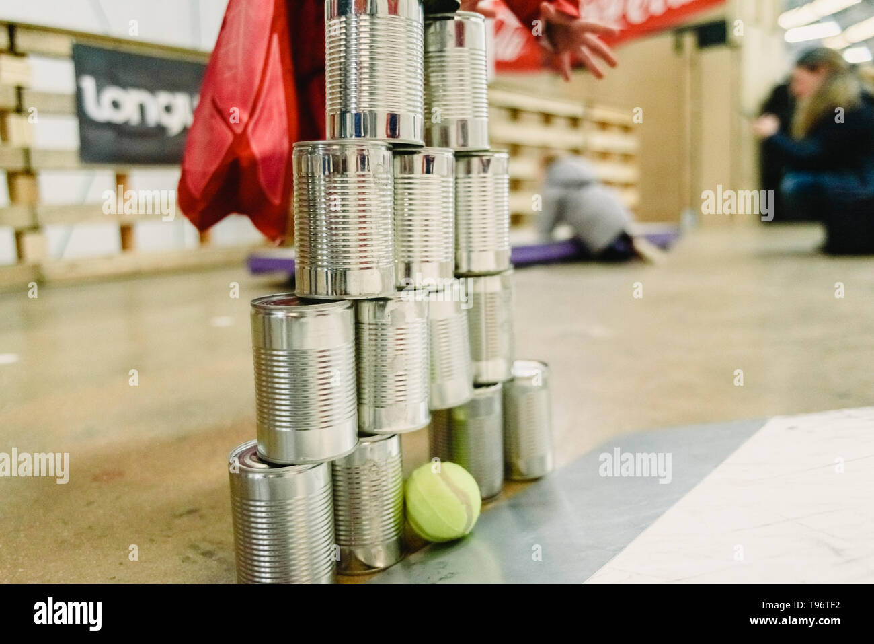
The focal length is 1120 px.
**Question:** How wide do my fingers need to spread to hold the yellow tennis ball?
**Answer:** 6.3 centimeters

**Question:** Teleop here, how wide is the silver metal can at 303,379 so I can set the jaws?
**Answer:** 7.2 centimeters

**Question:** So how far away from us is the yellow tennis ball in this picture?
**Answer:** 86.9 centimeters

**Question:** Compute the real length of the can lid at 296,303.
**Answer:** 7.4 centimeters

